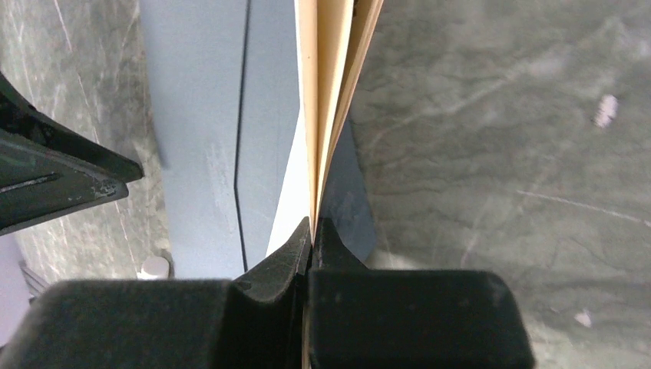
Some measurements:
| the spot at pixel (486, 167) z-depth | 113 mm |
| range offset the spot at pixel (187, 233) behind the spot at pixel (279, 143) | 77 mm |
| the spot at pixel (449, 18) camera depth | 106 mm |
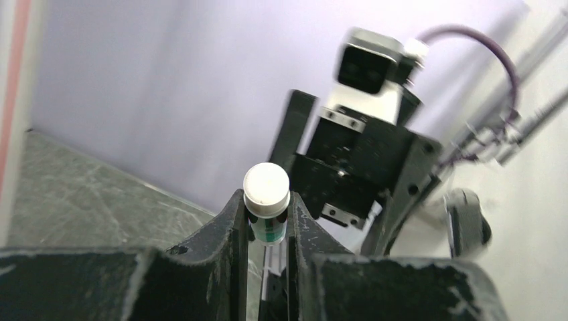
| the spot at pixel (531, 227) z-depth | 1151 mm |
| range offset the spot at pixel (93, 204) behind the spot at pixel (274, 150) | 413 mm |
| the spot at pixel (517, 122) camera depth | 690 mm |
